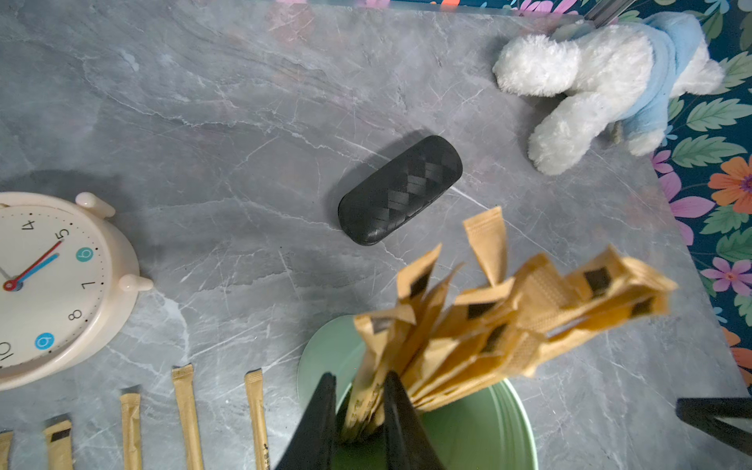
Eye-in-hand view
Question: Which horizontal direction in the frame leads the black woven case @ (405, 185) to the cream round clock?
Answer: Left

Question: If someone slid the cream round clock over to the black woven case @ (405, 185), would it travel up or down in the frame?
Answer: Up

